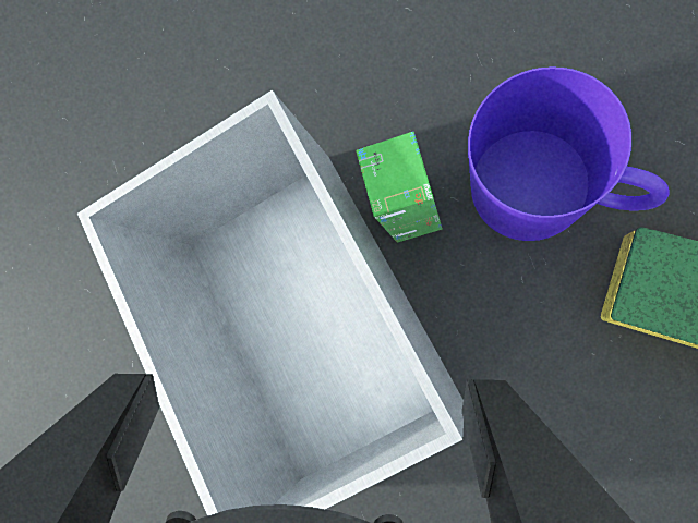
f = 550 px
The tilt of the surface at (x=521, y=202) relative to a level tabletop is 0 degrees.
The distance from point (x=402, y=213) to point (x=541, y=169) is 0.14 m.
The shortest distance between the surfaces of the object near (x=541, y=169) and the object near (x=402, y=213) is 0.03 m.
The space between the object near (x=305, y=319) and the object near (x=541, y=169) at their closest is 0.08 m.
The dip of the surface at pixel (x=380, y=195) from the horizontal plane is 0 degrees.
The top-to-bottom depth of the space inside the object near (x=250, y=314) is 0.13 m.
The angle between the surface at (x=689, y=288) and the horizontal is 0 degrees.
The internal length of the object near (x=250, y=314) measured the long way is 0.21 m.
